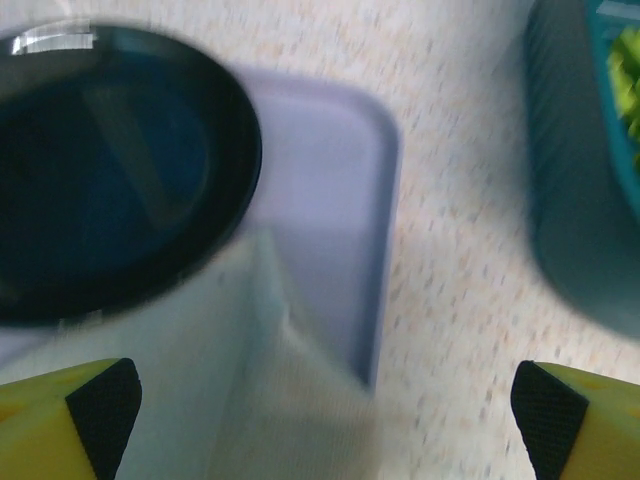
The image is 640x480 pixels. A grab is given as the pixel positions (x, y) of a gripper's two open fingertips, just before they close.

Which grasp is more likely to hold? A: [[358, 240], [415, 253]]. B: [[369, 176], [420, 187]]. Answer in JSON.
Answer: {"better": "B", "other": "misses"}

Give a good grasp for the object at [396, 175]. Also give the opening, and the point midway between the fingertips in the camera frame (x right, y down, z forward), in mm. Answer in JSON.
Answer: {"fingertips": [[369, 170], [421, 182]], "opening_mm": 26, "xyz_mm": [36, -30, 185]}

